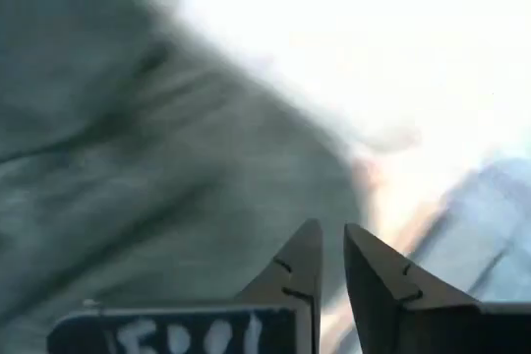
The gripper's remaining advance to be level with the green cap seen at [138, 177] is 2.7 inches.
